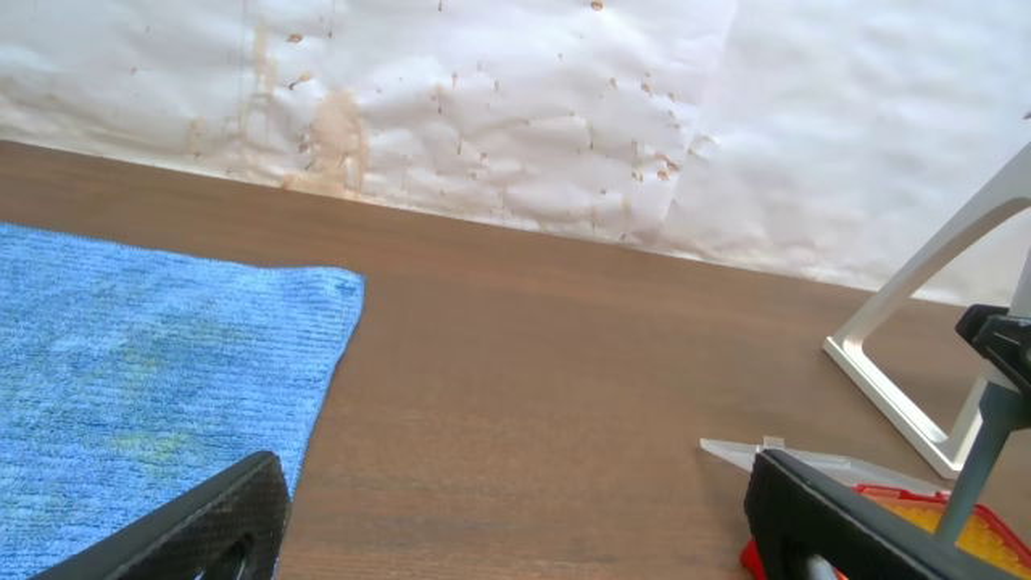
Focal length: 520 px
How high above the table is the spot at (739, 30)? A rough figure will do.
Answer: 258 millimeters
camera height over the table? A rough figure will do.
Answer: 248 millimeters
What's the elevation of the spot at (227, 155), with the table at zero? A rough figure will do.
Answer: 26 millimeters
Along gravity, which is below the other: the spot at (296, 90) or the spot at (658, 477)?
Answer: The spot at (658, 477)
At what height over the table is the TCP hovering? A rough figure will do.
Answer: 170 millimeters
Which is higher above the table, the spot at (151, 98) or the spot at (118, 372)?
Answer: The spot at (151, 98)
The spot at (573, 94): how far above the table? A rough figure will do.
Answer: 161 millimeters
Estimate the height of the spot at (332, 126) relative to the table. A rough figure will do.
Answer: 78 millimeters
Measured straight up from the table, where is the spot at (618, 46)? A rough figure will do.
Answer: 217 millimeters
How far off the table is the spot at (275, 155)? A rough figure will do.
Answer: 35 millimeters
